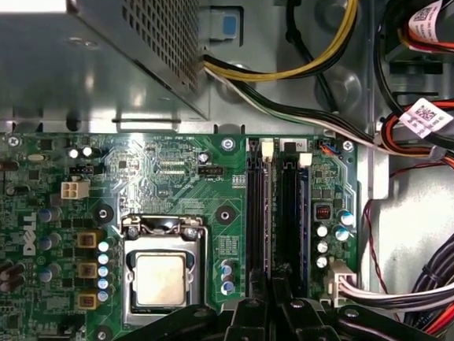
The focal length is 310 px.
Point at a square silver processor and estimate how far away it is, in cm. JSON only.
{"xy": [160, 285], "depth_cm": 18.5}
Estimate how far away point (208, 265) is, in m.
0.19
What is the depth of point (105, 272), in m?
0.18
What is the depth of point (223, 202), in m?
0.19
